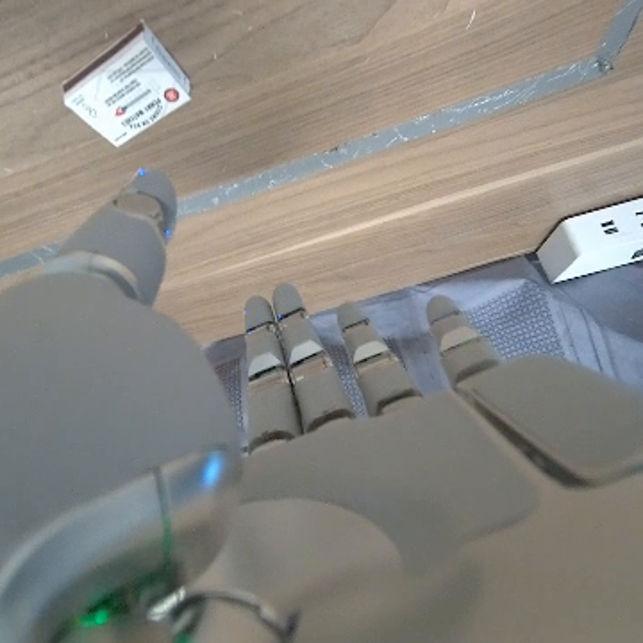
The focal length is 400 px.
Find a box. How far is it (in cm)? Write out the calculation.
Position in the image: (127, 90)
Opposite edges: (87, 122), (170, 57)
Apparent size = √((170 − 87)² + (122 − 57)²) = 105 px
Real size ≈ 5.4 cm
Depth = focal length × real size / apparent size = 400 × 5.4 / 105 = 20.6 cm
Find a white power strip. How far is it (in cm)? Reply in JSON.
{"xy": [634, 231], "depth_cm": 41.6}
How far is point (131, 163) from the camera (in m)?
0.252
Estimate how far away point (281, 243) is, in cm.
36.9
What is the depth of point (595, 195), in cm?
40.7
